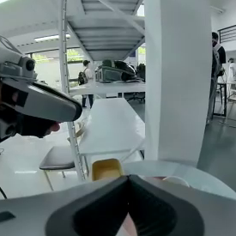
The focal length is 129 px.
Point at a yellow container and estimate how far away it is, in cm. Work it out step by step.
Pixel: (106, 168)
Endpoints: (90, 171), (121, 167)
Apparent span = sqrt((121 - 90)^2 + (171 - 167)^2) = 31 px
Physical span: about 12.8 cm
Distance from the camera = focal length * physical span / apparent span = 129 * 12.8 / 31 = 53.3 cm
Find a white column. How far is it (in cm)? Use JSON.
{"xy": [174, 33], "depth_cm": 45.0}
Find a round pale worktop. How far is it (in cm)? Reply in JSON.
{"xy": [203, 177], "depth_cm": 43.9}
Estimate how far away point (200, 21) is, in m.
0.451
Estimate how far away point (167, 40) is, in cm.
45.3
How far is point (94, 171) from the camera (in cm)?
48.7
